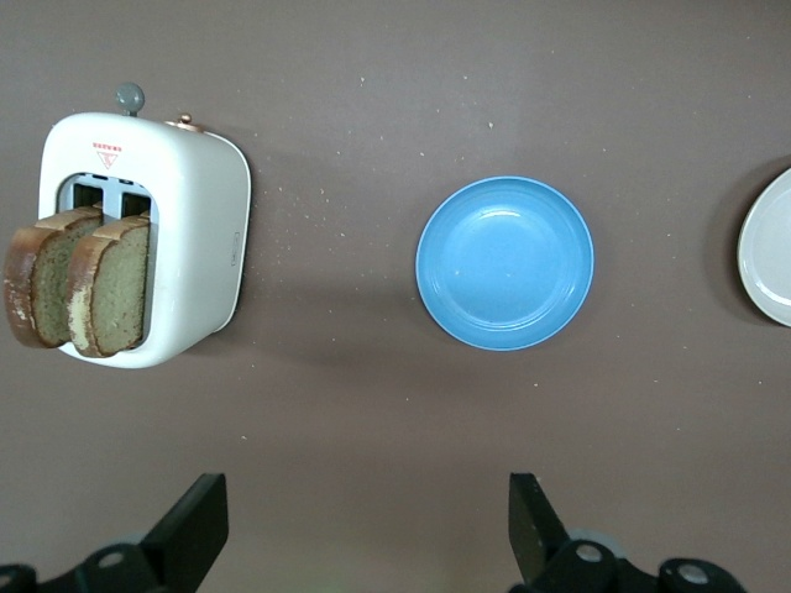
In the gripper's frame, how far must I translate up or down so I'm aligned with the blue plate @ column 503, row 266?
up 2.7 inches

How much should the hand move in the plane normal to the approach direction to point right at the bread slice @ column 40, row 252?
left 9.9 inches, then up 3.2 inches

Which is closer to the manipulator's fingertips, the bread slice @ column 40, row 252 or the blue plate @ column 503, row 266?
bread slice

